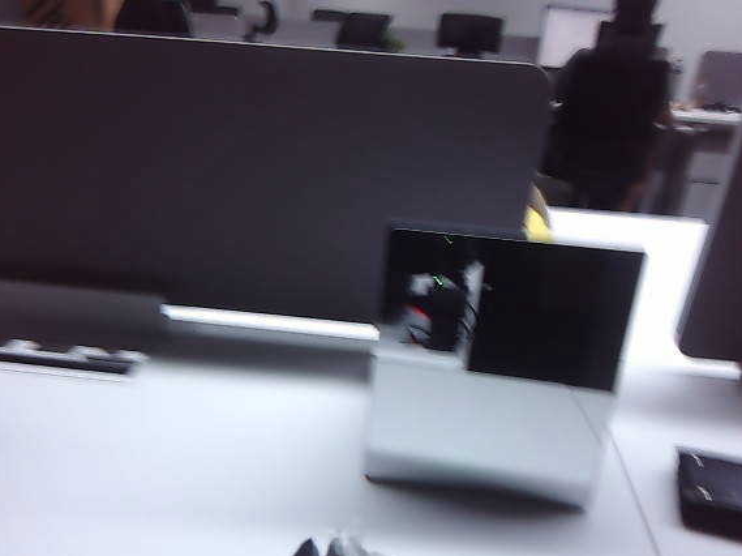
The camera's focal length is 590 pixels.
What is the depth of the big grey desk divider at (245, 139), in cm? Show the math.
Real size ~ 31.2 cm
Edges: (233, 308), (252, 45)
Size in the image = sqrt((252 - 233)**2 + (308 - 45)**2) = 264 px
Distance from the camera = focal length * real size / size in the image = 590 * 31.2 / 264 = 69.7 cm
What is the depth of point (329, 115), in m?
0.650
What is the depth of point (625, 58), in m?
2.742
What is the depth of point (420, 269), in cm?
46.4
